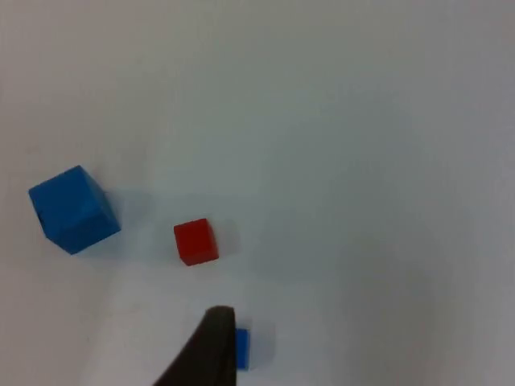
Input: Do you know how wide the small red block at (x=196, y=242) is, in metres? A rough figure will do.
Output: approx. 0.03 m
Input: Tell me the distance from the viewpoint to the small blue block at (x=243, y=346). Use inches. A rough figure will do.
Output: approx. 15 in
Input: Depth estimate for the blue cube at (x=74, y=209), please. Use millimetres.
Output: approx. 406 mm
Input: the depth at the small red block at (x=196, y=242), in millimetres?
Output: approx. 407 mm
